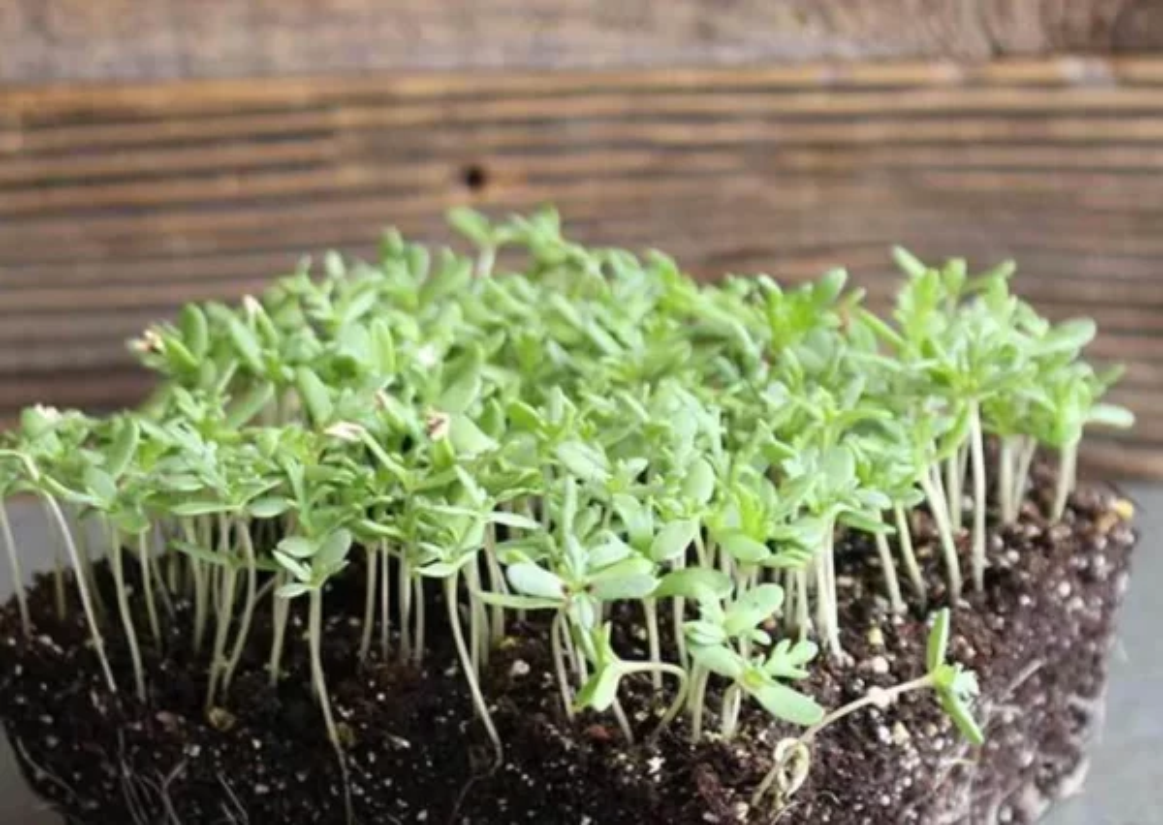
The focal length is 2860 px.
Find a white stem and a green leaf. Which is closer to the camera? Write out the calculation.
White stem: at (82, 589), depth ~ 48.3 cm
Green leaf: at (518, 601), depth ~ 43.2 cm
Compare the depths: 43.2 < 48.3
Answer: green leaf
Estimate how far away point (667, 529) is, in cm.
43.8
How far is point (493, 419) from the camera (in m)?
0.479
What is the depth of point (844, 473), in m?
0.458
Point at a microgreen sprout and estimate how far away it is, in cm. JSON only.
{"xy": [882, 700], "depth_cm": 45.4}
